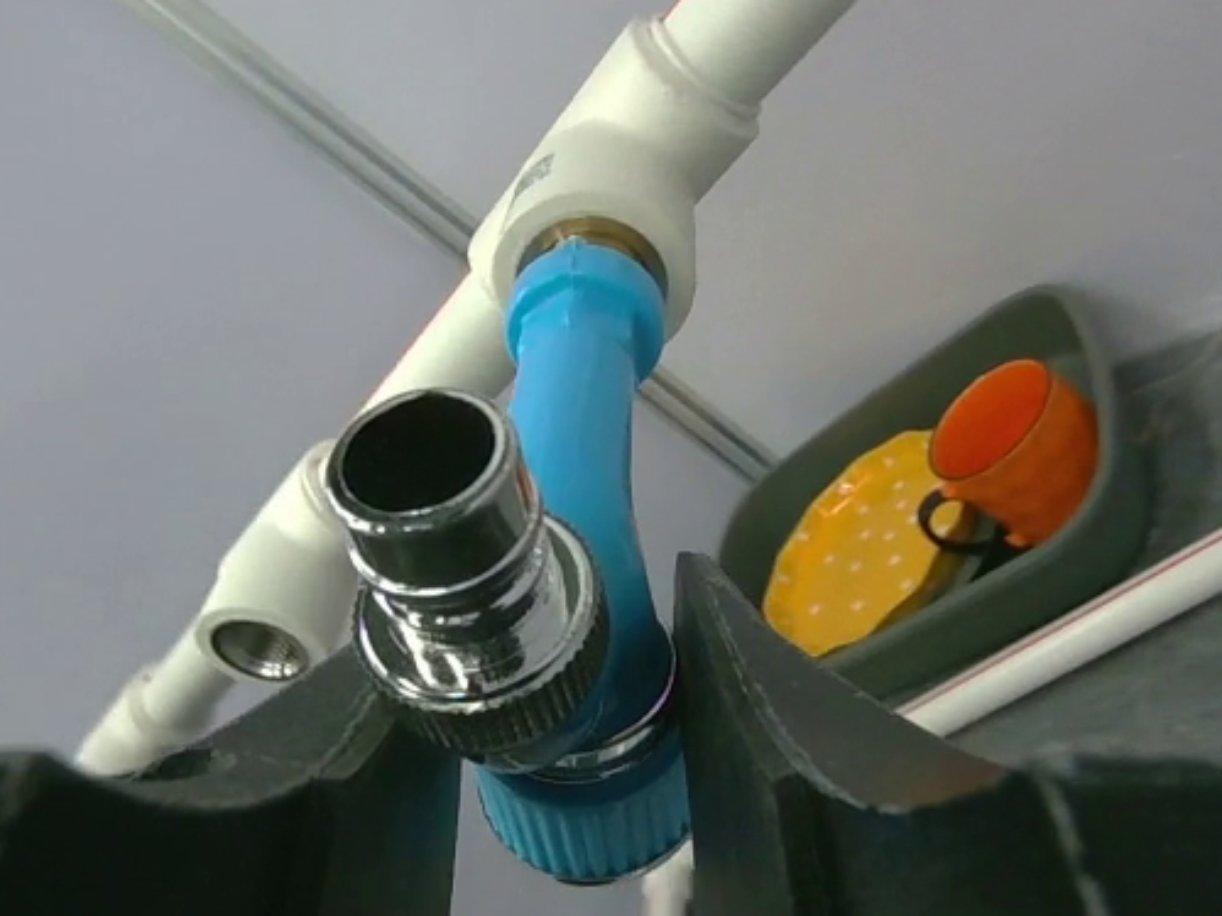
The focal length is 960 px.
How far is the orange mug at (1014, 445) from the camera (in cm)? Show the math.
True span ≈ 9.8 cm
Endpoints: (1001, 526), (1029, 362)
Span in the image = √((1029 − 1001)² + (526 − 362)²) = 166 px
Distance from the camera = focal length × true span / span in the image = 960 × 9.8 / 166 = 56.7 cm
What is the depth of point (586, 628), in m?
0.088
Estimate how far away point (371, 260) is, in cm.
82.4
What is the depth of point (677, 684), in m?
0.122
